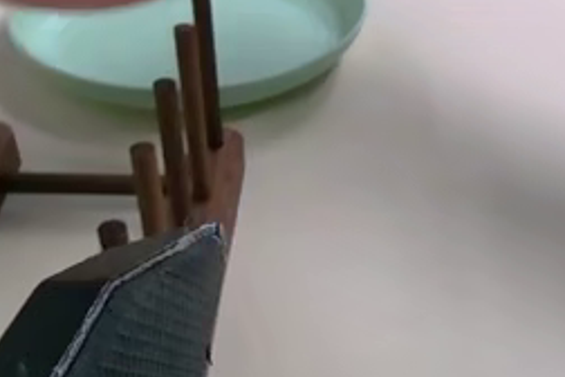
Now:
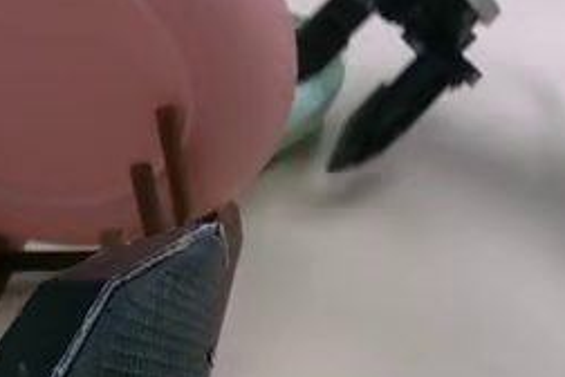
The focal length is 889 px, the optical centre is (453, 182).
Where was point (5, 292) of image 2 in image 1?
[1, 214]
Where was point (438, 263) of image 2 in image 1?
[450, 213]
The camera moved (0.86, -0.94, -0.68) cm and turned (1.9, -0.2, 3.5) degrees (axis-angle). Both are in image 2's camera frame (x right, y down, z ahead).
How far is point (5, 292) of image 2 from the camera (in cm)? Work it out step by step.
In image 1: (1, 214)
Lens distortion: small
With the camera's turn undone = (1, 214) rotated by (-1.9, 0.2, -3.5) degrees = (8, 271)
Disparity in y = 271 − 292 = -21 px
Pixels from centre = 271 − 182 = 89 px
Depth = (focal length × move down − pixels from centre × move ahead) ÷ disparity = (889 × (-0.94) − 89 × (-0.68)) ÷ (-21) = (-835.66 − (-60.52)) ÷ (-21) = -775.14 ÷ (-21) = 36.9 cm
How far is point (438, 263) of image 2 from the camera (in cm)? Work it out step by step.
In image 1: (450, 213)
Lens distortion: small
With the camera's turn undone = (450, 213) rotated by (-1.9, 0.2, -3.5) degrees = (456, 243)
Disparity in y = 243 − 263 = -20 px
Pixels from centre = 243 − 182 = 61 px
Depth = (focal length × move down − pixels from centre × move ahead) ÷ disparity = (889 × (-0.94) − 61 × (-0.68)) ÷ (-20) = (-835.66 − (-41.48)) ÷ (-20) = -794.18 ÷ (-20) = 39.7 cm
